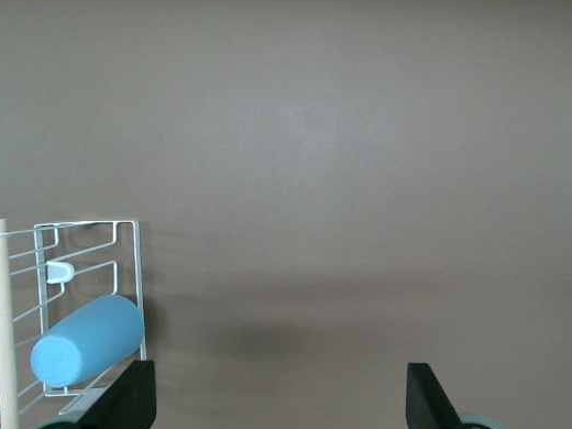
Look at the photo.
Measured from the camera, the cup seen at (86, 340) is 44.0 centimeters away.
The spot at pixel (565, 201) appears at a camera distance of 54.8 centimeters.
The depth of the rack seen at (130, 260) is 57.8 centimeters.
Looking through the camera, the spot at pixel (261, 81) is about 55.7 centimeters away.
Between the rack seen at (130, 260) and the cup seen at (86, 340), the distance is 15.3 centimeters.
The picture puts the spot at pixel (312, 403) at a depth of 58.0 centimeters.
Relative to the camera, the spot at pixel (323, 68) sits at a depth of 55.2 centimeters.
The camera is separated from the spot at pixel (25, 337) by 58.7 centimeters.
